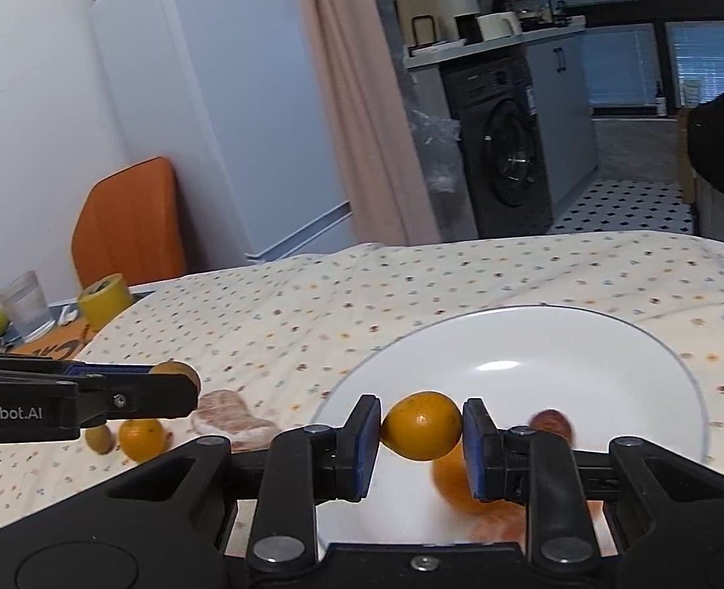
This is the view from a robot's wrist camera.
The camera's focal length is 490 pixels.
Seen from the camera, the spot at pixel (134, 283) lies at a depth of 125.3 cm.
From the small orange fruit located at (422, 426) to the spot at pixel (391, 530) it is 12.9 cm.
The small orange fruit located at (422, 426) sits 12.7 cm from the camera.
Of the spot at pixel (230, 154) and the spot at pixel (391, 530), the more distant from the viewpoint is the spot at pixel (230, 154).
The photo places the spot at pixel (292, 156) at a depth of 117.7 cm.
The camera is separated from the spot at pixel (325, 72) by 116.6 cm.
From where the picture was taken, the spot at pixel (602, 69) is about 226.9 cm away.
